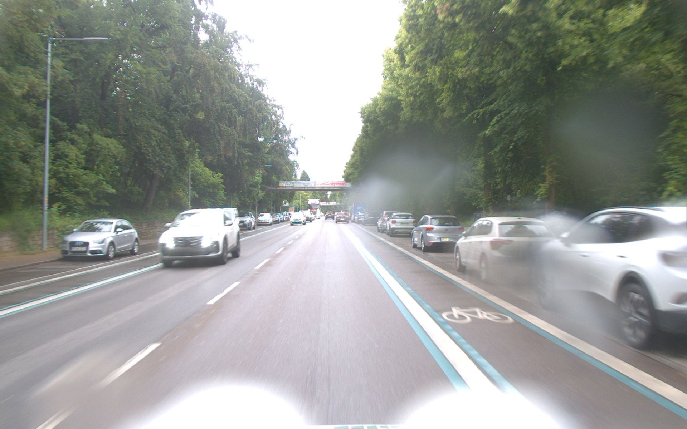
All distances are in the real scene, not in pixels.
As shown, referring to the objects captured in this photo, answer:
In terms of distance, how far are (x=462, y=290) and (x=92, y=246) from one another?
47.2 ft

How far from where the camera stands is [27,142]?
74.1ft

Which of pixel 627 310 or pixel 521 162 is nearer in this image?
pixel 627 310

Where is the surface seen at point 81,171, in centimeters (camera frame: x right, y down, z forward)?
(-1528, -217, 3294)

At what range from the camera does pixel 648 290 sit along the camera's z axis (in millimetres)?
6604

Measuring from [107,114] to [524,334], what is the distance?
101 feet

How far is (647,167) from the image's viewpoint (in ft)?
82.8

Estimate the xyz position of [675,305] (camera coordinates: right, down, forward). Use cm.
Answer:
(353, 97, 625)

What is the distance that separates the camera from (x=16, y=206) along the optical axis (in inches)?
906

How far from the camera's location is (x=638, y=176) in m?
24.5

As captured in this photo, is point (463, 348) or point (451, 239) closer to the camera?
point (463, 348)

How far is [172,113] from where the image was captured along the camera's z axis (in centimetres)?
3845

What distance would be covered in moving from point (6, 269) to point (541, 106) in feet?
55.2

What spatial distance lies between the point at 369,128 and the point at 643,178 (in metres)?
25.4

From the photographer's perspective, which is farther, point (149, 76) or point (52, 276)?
point (149, 76)

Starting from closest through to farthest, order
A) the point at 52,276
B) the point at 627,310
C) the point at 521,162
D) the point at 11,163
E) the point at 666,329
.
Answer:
1. the point at 666,329
2. the point at 627,310
3. the point at 52,276
4. the point at 11,163
5. the point at 521,162

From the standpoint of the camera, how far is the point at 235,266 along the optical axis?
1643cm

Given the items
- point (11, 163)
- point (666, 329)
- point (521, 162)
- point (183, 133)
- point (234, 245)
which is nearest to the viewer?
point (666, 329)

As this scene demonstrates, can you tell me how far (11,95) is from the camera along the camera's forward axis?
2088 centimetres

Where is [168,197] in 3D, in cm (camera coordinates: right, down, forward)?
(-1449, -102, 4633)

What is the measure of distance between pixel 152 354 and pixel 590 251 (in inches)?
232

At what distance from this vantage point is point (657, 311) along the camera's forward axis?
643 cm

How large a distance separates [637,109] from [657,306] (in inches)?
733
